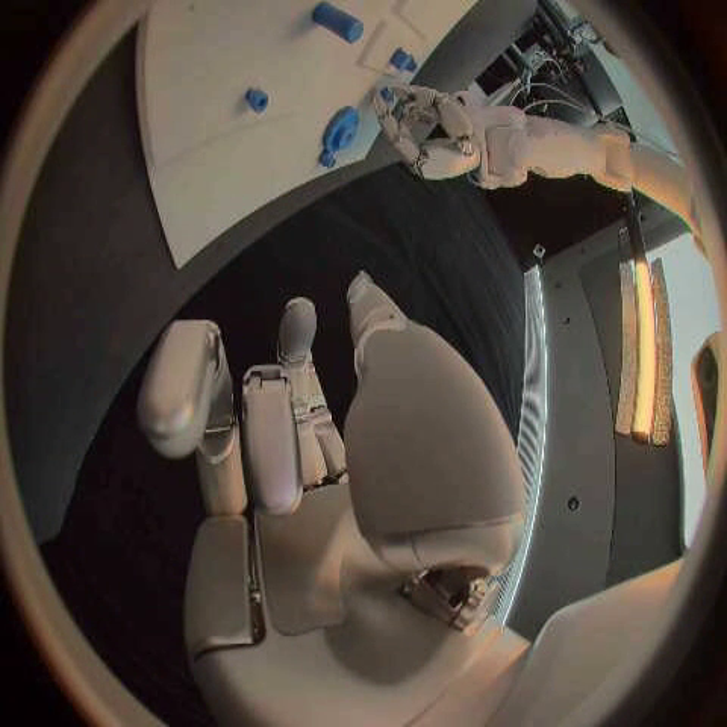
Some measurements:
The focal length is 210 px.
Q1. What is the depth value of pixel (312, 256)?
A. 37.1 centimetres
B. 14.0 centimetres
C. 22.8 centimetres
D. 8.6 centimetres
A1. A. 37.1 centimetres

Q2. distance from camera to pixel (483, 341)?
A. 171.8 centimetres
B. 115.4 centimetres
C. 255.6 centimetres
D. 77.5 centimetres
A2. B. 115.4 centimetres

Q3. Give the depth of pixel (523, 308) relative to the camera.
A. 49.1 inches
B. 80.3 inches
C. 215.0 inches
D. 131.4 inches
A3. B. 80.3 inches

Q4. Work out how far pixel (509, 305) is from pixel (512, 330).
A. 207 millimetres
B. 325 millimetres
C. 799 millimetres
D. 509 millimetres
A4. A. 207 millimetres

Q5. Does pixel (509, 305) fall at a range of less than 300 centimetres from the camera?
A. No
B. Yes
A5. B. Yes

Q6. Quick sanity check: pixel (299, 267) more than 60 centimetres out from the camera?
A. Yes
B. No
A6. B. No

